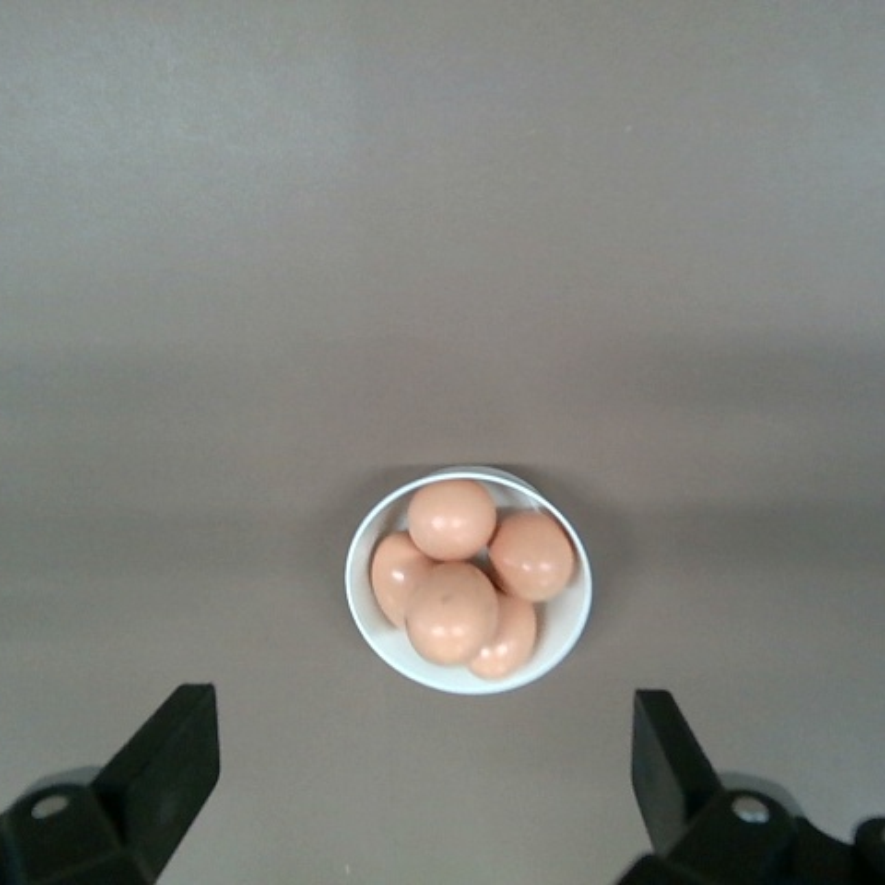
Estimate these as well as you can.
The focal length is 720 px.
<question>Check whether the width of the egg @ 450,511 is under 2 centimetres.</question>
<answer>no</answer>
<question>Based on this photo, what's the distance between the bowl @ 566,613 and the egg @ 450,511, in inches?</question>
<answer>3.3</answer>
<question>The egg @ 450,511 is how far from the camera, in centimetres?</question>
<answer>32.7</answer>
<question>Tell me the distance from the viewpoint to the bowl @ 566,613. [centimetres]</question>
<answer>35.6</answer>
